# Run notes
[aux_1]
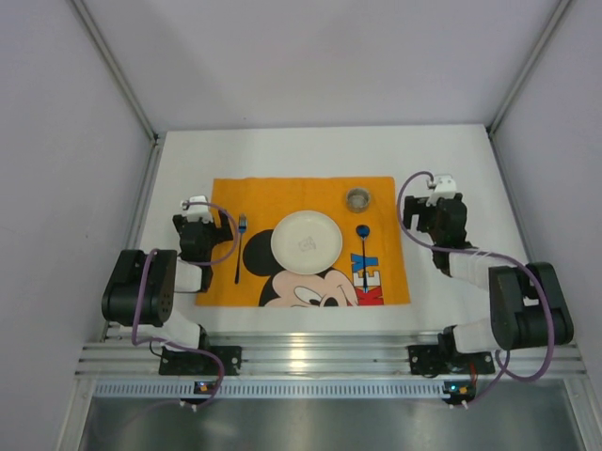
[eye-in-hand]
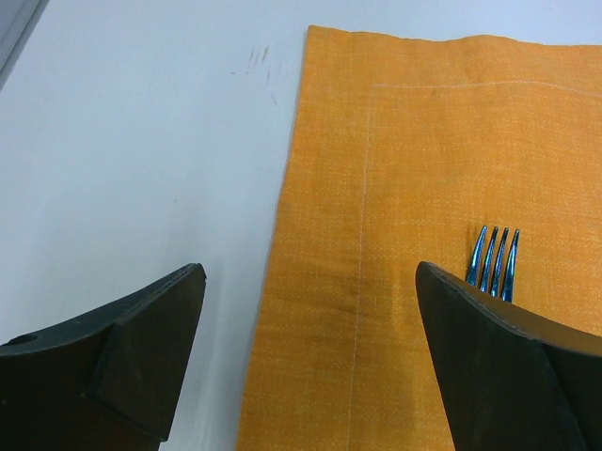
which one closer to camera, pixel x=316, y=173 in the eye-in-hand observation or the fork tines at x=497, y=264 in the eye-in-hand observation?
The fork tines at x=497, y=264 in the eye-in-hand observation.
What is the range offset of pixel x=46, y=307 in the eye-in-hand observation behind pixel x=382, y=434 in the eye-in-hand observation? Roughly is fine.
3 centimetres.
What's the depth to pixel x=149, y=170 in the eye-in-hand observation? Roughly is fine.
21 centimetres.
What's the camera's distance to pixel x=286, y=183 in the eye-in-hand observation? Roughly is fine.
20 centimetres.
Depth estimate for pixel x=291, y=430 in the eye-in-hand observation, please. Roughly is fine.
16 centimetres.
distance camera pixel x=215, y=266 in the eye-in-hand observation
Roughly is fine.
19 centimetres.
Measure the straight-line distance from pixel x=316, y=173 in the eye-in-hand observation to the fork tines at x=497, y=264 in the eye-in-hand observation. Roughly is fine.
10 centimetres.
